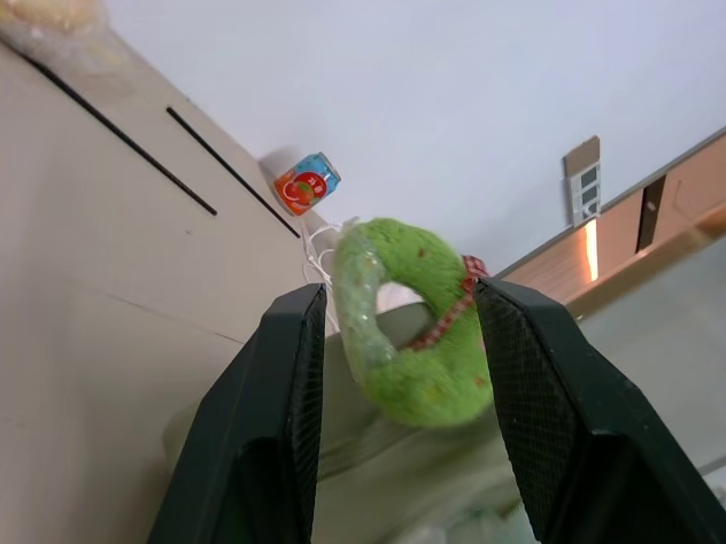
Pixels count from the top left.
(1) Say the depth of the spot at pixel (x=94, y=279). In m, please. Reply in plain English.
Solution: Approximately 0.238m.
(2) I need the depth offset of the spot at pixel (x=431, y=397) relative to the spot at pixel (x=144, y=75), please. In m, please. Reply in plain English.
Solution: -0.370m.
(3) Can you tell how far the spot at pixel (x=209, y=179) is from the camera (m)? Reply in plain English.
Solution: About 0.468m.
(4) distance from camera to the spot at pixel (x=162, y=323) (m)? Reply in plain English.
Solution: 0.265m or so.
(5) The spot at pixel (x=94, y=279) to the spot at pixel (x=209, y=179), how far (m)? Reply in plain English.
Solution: 0.251m or so.
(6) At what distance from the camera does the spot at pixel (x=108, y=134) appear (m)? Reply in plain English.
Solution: 0.341m or so.
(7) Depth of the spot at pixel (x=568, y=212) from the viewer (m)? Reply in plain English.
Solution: It's about 1.157m away.
